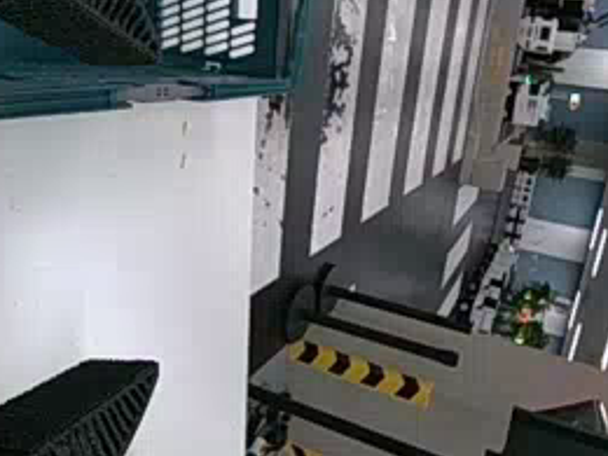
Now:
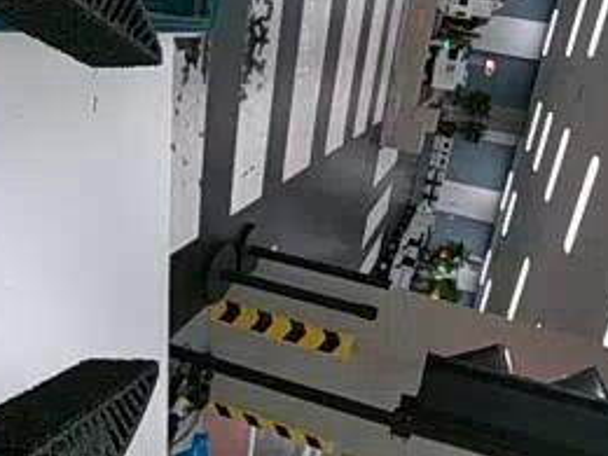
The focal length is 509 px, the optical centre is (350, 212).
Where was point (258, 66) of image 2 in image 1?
[338, 110]
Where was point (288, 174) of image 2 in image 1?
[367, 213]
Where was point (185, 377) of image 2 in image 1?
[263, 417]
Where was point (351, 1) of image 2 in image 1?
[430, 42]
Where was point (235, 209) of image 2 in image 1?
[314, 249]
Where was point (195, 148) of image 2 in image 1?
[277, 190]
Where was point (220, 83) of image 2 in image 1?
[302, 129]
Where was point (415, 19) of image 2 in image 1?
[494, 56]
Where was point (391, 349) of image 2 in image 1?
[473, 399]
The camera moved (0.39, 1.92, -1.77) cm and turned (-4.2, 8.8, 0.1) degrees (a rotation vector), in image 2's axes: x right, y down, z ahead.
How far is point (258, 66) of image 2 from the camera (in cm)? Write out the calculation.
In image 1: (338, 110)
Lens distortion: small
Corrected for the turn = (338, 110) rotated by (4.2, -8.8, -0.1) degrees = (258, 69)
Parallax in y = 69 − 66 = 3 px, too small to triangulate
Estimated depth ≈ 263.1 cm
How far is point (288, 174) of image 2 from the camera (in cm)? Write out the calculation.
In image 1: (367, 213)
Lens distortion: small
Corrected for the turn = (367, 213) rotated by (4.2, -8.8, -0.1) degrees = (288, 175)
Parallax in y = 175 − 174 = 1 px, too small to triangulate
Estimated depth ≈ 352.1 cm
